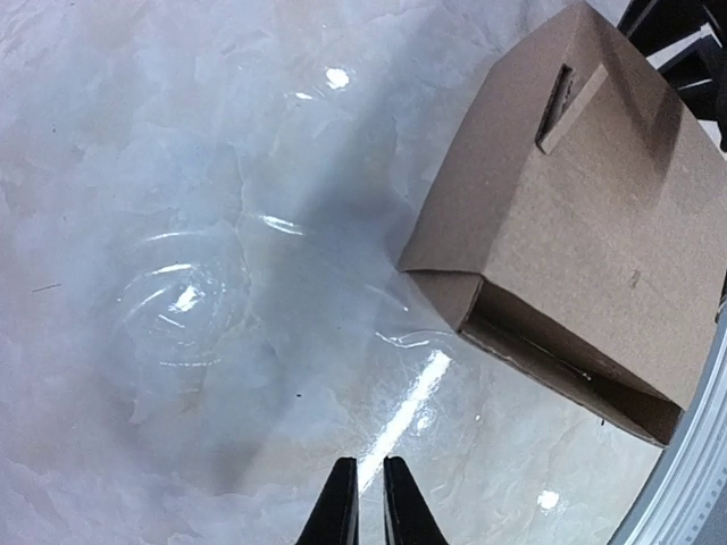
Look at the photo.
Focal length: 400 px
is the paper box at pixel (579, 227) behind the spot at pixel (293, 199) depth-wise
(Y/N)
N
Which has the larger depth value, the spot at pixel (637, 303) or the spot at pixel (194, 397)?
the spot at pixel (194, 397)
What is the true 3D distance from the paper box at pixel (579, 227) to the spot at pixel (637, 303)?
approximately 1.3 in
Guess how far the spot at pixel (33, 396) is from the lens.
approximately 4.3 in
